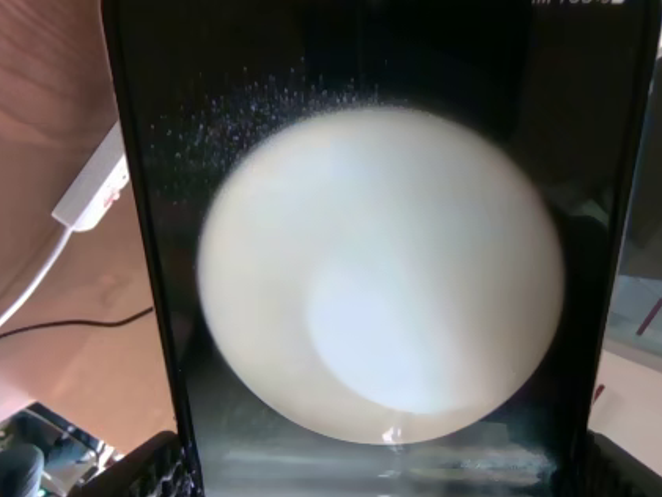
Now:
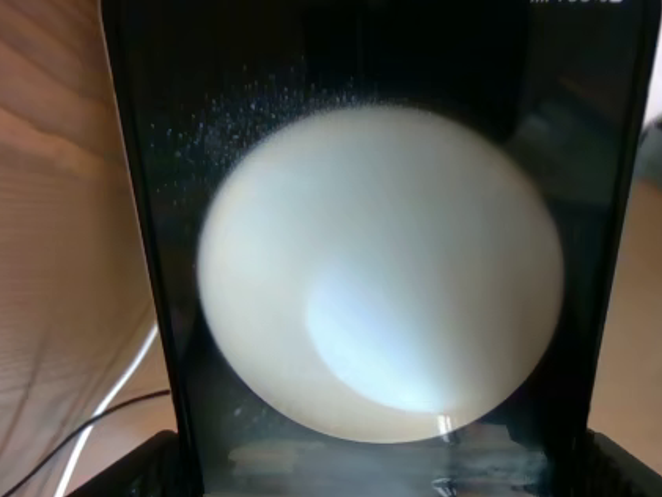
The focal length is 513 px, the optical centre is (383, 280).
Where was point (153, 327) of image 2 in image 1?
[41, 268]
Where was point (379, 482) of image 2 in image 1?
moved
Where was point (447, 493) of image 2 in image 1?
moved
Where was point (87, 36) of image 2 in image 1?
[24, 32]
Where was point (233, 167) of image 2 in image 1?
moved
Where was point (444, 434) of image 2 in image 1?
moved
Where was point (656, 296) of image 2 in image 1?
hidden
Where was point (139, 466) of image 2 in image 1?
on the gripper
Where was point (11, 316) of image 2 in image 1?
out of view
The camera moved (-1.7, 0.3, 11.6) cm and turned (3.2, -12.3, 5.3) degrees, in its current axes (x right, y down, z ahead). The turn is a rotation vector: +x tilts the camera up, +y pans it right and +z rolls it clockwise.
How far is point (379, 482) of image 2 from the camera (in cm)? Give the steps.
Same point in image 1: it moved, so can't triangulate
Depth ≈ 9.1 cm
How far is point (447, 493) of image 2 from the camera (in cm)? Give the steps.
Same point in image 1: it moved, so can't triangulate
Depth ≈ 9.2 cm
